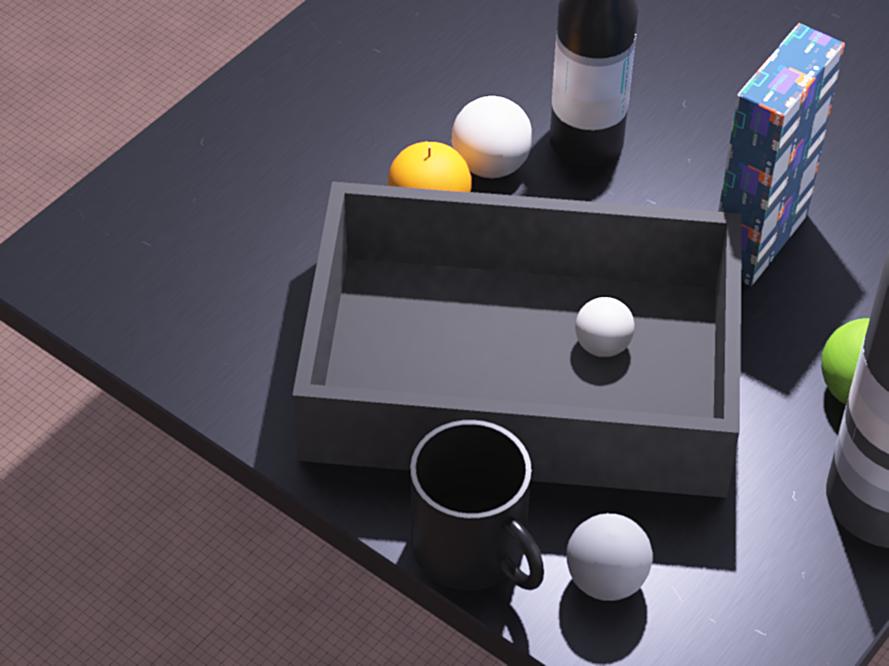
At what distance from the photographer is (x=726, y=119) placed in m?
1.65

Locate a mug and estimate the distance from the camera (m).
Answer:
[469, 485], 1.400 m

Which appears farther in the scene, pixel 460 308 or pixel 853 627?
pixel 460 308

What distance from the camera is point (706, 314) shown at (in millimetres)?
1516

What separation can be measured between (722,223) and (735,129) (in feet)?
0.25

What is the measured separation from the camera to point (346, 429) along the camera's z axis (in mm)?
1397

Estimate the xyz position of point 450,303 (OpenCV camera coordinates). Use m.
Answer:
(0.004, -0.022, 1.520)

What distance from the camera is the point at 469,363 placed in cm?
148.4

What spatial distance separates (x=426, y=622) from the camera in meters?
2.05

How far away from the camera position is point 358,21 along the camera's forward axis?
172.3cm

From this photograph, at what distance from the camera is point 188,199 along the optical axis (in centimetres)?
159.0

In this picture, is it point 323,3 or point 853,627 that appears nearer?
point 853,627

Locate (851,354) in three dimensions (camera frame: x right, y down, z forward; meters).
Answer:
(0.284, 0.015, 1.426)

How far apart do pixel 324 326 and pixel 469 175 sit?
0.20 meters

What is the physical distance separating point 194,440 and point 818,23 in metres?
0.66

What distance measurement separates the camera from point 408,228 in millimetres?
1515

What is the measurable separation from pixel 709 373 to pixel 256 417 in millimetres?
329

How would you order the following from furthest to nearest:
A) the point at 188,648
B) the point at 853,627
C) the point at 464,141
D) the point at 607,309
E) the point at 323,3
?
1. the point at 188,648
2. the point at 323,3
3. the point at 464,141
4. the point at 607,309
5. the point at 853,627

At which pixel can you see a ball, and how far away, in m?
(608, 557), 1.320 m
